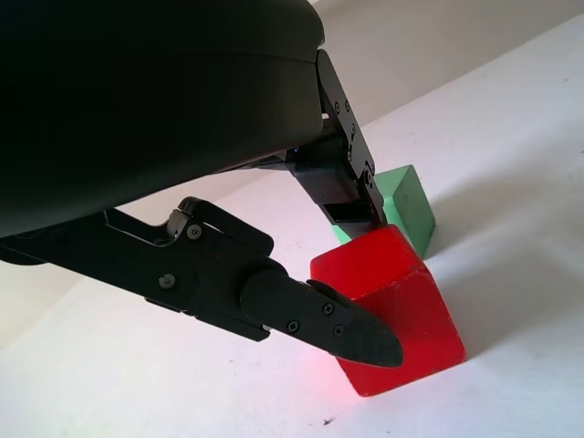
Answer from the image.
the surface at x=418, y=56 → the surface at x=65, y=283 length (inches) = 28.7
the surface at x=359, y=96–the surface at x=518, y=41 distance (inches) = 8.8
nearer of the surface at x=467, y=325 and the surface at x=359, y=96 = surface at x=467, y=325
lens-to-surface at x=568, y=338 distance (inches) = 5.2
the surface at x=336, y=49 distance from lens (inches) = 21.4
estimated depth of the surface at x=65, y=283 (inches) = 26.4
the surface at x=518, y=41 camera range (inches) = 19.2
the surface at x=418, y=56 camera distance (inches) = 20.6
